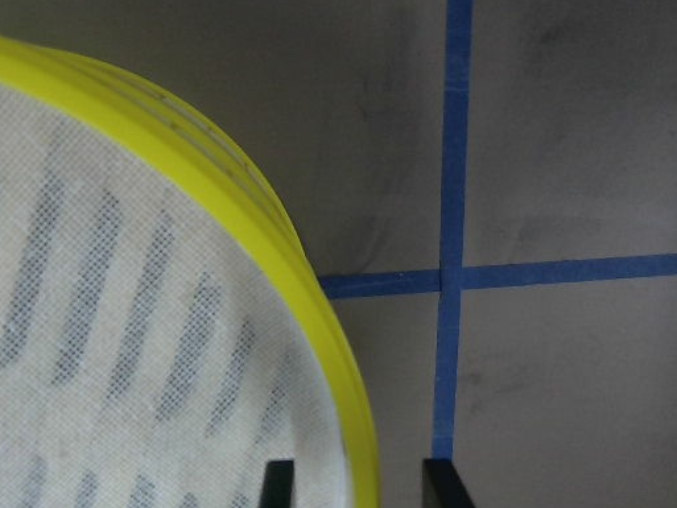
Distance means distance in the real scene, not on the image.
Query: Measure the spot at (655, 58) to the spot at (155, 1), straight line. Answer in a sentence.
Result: The spot at (655, 58) and the spot at (155, 1) sit about 195 millimeters from each other.
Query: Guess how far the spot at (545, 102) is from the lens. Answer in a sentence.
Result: Measured from the camera, the spot at (545, 102) is 246 millimeters away.
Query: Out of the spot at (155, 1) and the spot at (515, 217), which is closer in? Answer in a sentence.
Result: Weighing the spot at (155, 1) against the spot at (515, 217) for camera distance, the nearer is the spot at (155, 1).
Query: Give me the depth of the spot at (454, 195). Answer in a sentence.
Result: By my estimate, the spot at (454, 195) is 249 millimeters from the camera.
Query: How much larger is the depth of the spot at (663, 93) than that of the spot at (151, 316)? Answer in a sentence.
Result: Seen from the camera, the spot at (663, 93) lies further off than the spot at (151, 316) by about 103 millimeters.
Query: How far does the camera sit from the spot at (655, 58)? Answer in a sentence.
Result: The spot at (655, 58) lies at roughly 250 millimeters from the camera.
